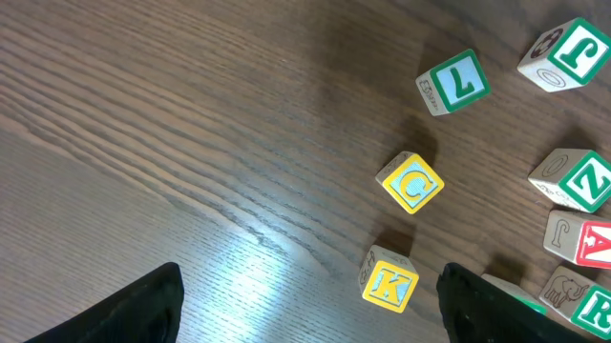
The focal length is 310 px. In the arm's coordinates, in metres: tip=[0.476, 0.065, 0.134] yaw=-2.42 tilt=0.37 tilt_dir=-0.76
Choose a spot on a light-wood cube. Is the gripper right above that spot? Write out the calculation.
Light-wood cube: pixel (452, 85)
Going straight down, the gripper lands at: (312, 201)
Error right in the picture ≈ 0.086 m
Error up in the picture ≈ 0.080 m
Picture right, in the arm's axes = (cos(yaw), sin(yaw)) = (cos(-2.42), sin(-2.42)) = (-0.751, -0.661)
Picture up, in the arm's axes = (-sin(yaw), cos(yaw)) = (0.661, -0.751)
Move = error right × picture right + error up × picture up = 0.086 × (-0.751, -0.661) + 0.080 × (0.661, -0.751) = (-0.012, -0.117) m
New position = tip + move = (0.476, 0.065) + (-0.012, -0.117) = (0.464, -0.052) m
Length of the move = √((-0.012)² + (-0.117)²) = 0.118 m
Lined up (within 0.02 m)? 0.118 ≥ 0.02, so no
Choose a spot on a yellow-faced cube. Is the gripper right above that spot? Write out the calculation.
Yellow-faced cube: pixel (408, 179)
Going straight down, the gripper lands at: (312, 201)
Error right in the picture ≈ 0.062 m
Error up in the picture ≈ 0.020 m
Picture right, in the arm's axes = (cos(yaw), sin(yaw)) = (cos(-2.42), sin(-2.42)) = (-0.751, -0.661)
Picture up, in the arm's axes = (-sin(yaw), cos(yaw)) = (0.661, -0.751)
Move = error right × picture right + error up × picture up = 0.062 × (-0.751, -0.661) + 0.020 × (0.661, -0.751) = (-0.033, -0.056) m
New position = tip + move = (0.476, 0.065) + (-0.033, -0.056) = (0.443, 0.009) m
Length of the move = √((-0.033)² + (-0.056)²) = 0.065 m
Lined up (within 0.02 m)? 0.065 ≥ 0.02, so no
